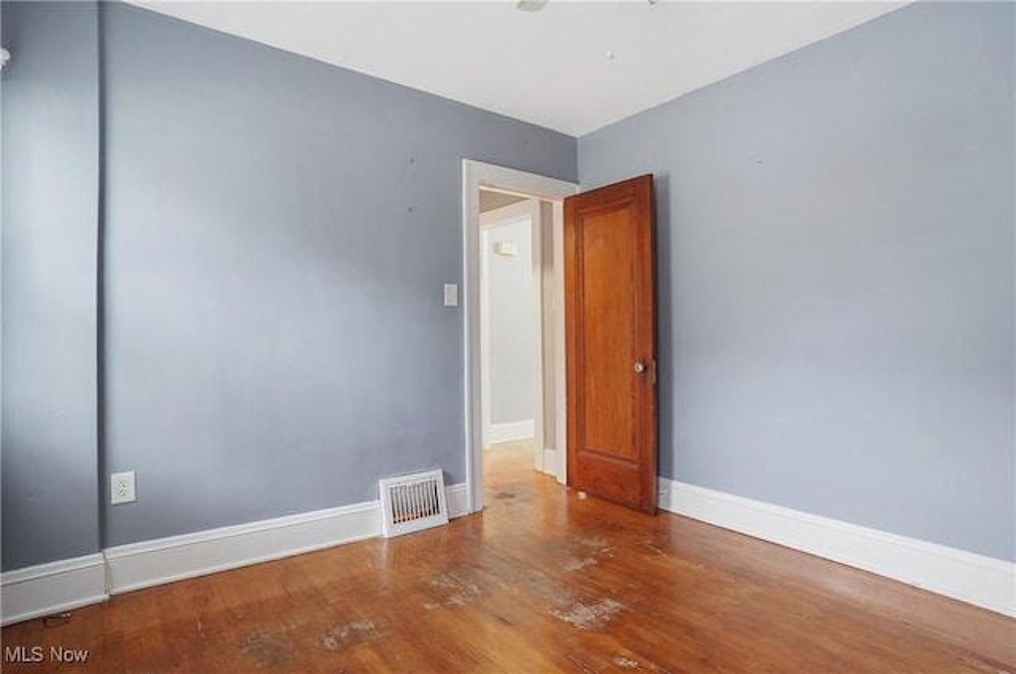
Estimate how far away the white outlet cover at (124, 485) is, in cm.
235.7
